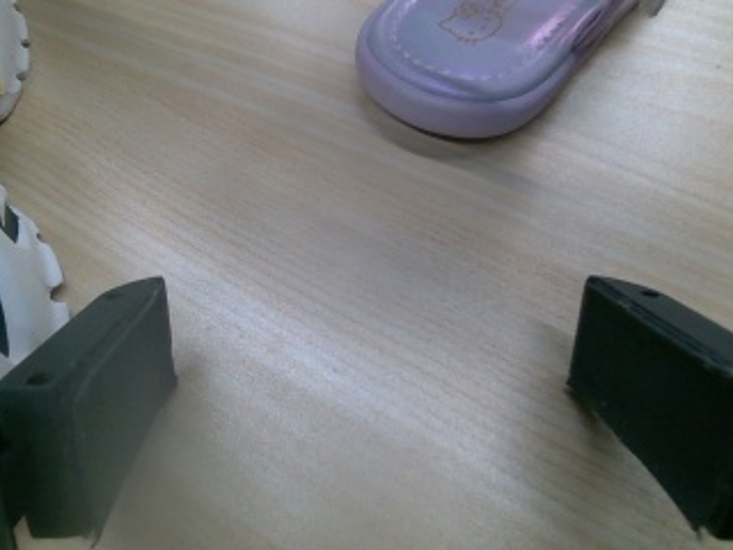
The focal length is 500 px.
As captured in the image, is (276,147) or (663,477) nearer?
(663,477)

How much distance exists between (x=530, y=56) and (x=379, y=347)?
0.082 m

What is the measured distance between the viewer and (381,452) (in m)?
0.097

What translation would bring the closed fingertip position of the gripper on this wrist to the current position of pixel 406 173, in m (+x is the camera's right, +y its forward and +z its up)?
(0.010, 0.017, 0.033)

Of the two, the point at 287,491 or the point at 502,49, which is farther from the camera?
the point at 502,49

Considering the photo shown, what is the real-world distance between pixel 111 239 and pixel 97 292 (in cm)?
1.4

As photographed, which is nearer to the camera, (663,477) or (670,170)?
(663,477)

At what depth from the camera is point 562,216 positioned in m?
0.126

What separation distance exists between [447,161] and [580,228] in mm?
36

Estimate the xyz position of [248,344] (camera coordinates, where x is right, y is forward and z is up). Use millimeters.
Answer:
(-26, 106, -15)

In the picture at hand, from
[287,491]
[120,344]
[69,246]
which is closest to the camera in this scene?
[120,344]

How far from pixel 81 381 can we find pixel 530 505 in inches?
3.16

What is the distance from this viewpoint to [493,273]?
0.117m

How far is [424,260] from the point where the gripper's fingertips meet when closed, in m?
0.018

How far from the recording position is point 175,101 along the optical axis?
13.7cm

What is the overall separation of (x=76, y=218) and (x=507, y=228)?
0.106 m

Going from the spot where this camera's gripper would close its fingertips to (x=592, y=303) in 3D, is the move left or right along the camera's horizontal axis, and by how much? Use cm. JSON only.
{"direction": "right", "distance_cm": 3.8}

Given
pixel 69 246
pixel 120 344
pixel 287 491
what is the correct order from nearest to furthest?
pixel 120 344, pixel 287 491, pixel 69 246

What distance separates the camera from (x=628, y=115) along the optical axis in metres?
0.143

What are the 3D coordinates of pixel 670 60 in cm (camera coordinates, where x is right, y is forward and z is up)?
(9.0, 15.4, 6.4)

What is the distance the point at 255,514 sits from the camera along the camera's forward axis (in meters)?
0.091

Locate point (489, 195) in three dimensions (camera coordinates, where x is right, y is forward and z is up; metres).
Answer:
(0.030, 0.127, 0.020)

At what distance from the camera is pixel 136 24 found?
6.00 inches

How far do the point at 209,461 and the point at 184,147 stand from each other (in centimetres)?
8.1

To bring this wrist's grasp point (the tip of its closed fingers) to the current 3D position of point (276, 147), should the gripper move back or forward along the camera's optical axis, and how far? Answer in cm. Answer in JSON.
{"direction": "forward", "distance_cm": 1.8}

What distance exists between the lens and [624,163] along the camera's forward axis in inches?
5.29

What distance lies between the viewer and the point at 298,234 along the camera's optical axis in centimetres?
11.9
